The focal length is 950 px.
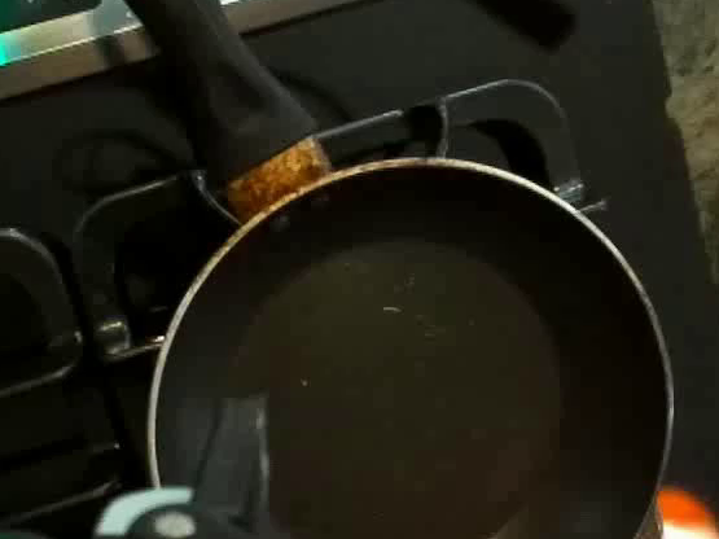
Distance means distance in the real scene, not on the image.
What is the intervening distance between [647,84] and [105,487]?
28.9 centimetres

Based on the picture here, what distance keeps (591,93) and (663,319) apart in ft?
0.36

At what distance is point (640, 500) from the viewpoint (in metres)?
0.36

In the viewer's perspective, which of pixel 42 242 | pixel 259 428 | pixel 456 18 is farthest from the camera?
pixel 456 18

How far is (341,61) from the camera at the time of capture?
38.7 cm

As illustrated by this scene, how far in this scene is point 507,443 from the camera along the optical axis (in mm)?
382

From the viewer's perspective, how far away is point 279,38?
0.38 metres

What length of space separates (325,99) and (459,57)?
0.06 m

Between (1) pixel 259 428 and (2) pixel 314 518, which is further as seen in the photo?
(2) pixel 314 518

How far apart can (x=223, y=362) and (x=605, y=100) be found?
0.661ft

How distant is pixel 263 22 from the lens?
0.37m

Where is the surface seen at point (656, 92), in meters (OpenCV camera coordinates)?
(0.129, -0.077, 0.426)

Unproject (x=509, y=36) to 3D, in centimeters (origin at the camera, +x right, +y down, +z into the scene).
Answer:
(6.2, -9.6, 40.6)

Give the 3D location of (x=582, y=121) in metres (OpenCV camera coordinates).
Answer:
(0.096, -0.064, 0.419)

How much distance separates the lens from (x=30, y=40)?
354 millimetres

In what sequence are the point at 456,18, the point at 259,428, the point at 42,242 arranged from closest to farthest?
the point at 259,428 → the point at 42,242 → the point at 456,18

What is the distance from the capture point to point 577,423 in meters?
0.38

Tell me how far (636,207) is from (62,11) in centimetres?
25.4

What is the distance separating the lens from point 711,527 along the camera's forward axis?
479 millimetres

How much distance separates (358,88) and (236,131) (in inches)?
3.18

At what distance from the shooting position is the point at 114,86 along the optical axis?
0.37 metres

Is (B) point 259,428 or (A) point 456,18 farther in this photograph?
(A) point 456,18

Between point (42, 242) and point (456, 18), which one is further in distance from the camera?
point (456, 18)
